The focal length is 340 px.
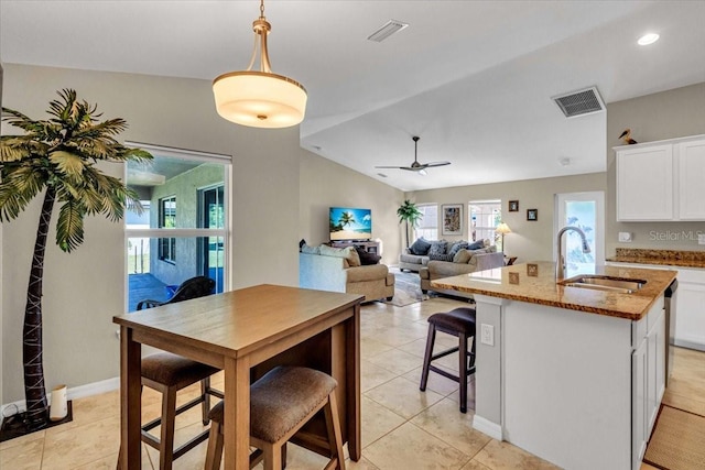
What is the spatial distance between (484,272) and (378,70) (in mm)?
2110

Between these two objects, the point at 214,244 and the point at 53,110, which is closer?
the point at 53,110

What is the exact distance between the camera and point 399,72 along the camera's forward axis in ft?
11.1

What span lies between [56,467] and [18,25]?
7.88 feet

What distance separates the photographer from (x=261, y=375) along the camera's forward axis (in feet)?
6.38

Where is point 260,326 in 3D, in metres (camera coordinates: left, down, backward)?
(0.37, 0.37, -1.38)

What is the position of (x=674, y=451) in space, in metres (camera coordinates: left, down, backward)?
(-1.85, 1.25, -1.96)

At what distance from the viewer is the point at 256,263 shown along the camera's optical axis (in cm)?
358

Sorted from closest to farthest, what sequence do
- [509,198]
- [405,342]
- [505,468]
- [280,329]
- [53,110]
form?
[280,329] < [505,468] < [53,110] < [405,342] < [509,198]

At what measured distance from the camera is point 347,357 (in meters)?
1.87

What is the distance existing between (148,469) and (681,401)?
3.58m

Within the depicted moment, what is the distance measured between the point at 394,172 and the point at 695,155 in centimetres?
627

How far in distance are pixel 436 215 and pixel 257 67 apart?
320 inches

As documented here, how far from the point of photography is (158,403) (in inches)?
98.6

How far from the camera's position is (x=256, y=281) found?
3.60m

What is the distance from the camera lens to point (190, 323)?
56.5 inches

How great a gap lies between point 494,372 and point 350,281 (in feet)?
10.9

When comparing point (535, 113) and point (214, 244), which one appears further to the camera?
point (535, 113)

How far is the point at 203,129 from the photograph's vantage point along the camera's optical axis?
319 cm

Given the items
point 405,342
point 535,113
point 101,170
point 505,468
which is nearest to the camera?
point 505,468

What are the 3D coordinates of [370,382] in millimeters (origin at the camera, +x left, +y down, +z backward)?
(-151, 1224, -2830)

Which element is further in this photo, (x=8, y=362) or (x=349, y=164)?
(x=349, y=164)

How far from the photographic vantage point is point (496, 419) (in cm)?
208
